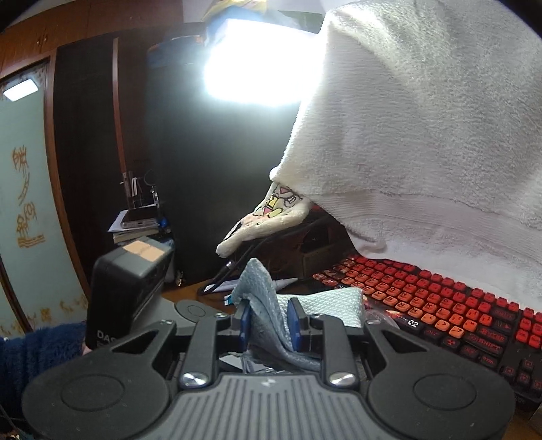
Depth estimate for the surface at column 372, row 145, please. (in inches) 10.9
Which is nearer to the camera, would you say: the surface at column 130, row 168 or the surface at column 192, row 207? surface at column 192, row 207
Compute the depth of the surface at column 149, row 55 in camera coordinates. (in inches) 12.4
